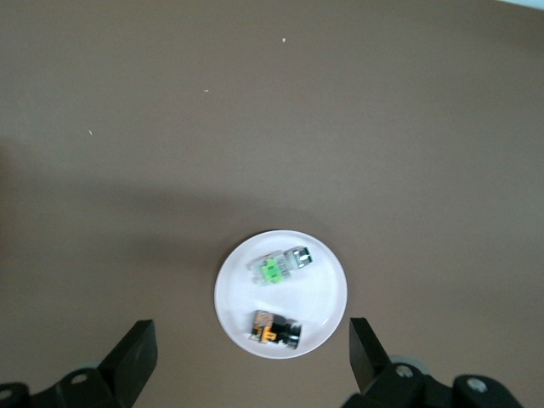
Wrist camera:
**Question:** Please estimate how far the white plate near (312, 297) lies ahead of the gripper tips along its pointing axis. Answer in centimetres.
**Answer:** Roughly 30.3 centimetres ahead of the tips.

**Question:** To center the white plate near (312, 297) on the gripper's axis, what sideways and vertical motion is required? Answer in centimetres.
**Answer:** The gripper should go 6.9 centimetres to the right and 11.1 centimetres down.

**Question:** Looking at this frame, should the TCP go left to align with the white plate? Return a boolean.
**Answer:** False

